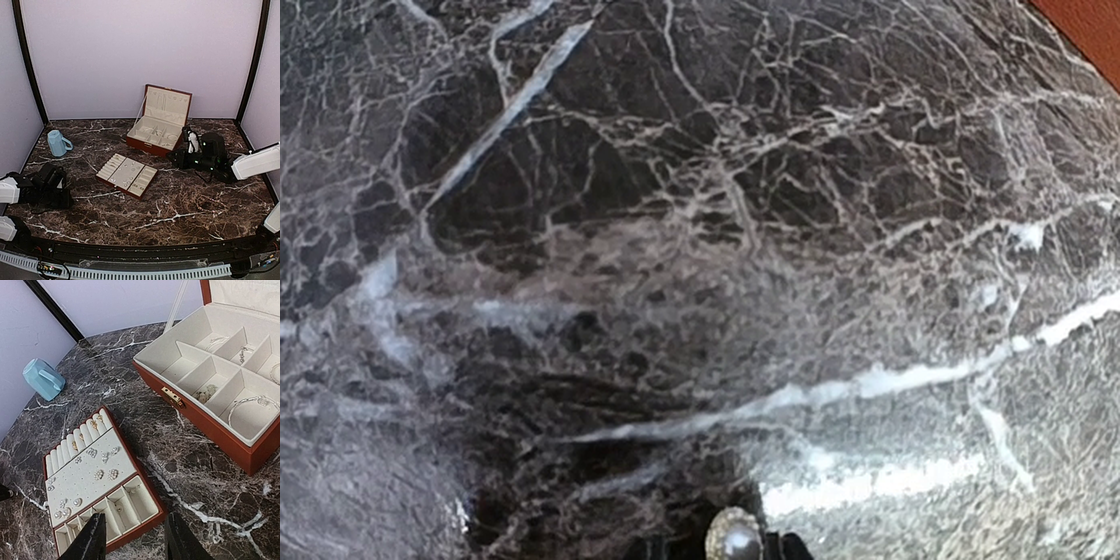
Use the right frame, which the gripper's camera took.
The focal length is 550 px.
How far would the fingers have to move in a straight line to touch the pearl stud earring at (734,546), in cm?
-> 0.5 cm.
